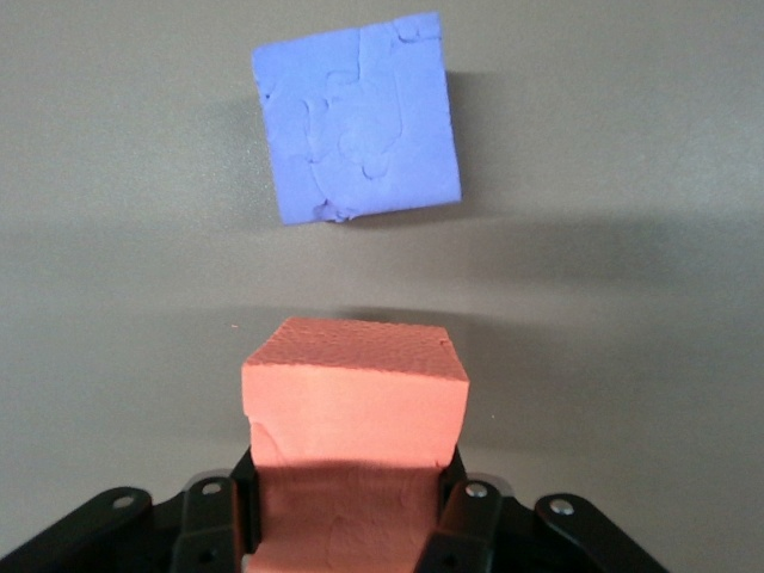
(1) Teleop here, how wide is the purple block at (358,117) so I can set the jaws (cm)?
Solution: around 6.0 cm
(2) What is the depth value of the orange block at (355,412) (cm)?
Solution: around 12.6 cm
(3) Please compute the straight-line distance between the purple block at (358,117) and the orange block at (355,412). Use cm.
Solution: around 9.2 cm
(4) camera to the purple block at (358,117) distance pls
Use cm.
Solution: around 14.9 cm
